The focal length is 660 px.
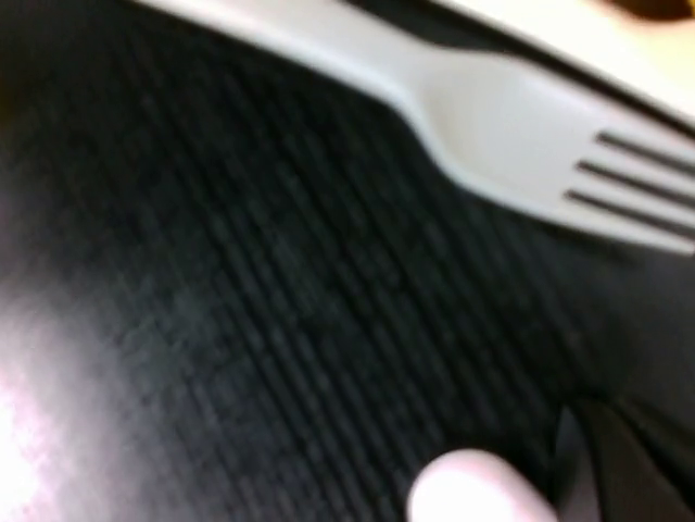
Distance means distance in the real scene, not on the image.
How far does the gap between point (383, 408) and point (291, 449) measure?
2.1 cm

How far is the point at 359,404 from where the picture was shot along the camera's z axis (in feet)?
0.435

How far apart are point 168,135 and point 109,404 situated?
0.058 meters

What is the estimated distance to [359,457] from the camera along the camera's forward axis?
132 millimetres

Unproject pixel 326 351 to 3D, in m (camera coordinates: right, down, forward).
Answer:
(-0.004, 0.016, 0.134)

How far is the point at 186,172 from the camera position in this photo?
0.458ft

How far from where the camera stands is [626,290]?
0.128 m

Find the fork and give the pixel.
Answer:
(543, 152)

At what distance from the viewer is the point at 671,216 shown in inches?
4.92

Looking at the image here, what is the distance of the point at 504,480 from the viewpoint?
0.400 ft

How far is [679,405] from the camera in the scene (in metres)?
0.125

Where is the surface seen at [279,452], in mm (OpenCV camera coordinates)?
(-13, 36, 134)

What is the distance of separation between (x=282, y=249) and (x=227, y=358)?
25 millimetres

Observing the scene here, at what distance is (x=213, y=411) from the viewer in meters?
0.136

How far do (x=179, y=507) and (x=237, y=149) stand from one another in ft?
0.245

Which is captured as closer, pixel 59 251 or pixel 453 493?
pixel 453 493
